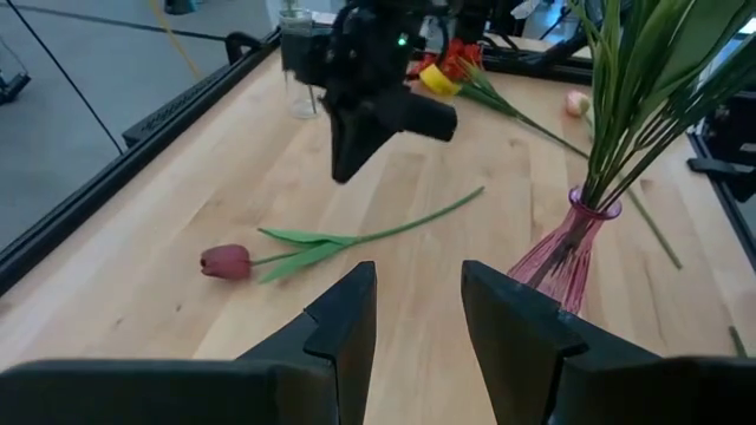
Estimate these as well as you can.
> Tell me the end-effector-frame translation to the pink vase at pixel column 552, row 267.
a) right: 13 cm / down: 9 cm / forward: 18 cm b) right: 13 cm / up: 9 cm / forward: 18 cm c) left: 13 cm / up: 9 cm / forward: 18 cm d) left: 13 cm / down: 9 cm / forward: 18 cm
a
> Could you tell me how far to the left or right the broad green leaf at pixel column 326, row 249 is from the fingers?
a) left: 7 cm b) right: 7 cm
a
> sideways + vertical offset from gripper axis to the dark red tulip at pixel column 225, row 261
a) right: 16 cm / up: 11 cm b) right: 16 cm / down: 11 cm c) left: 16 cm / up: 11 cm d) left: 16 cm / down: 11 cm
d
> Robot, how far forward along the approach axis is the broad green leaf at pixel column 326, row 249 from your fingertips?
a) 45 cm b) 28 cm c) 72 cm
b
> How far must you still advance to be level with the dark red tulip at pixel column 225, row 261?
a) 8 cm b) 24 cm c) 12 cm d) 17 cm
b
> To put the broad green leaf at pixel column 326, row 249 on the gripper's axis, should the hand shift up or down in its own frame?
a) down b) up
a
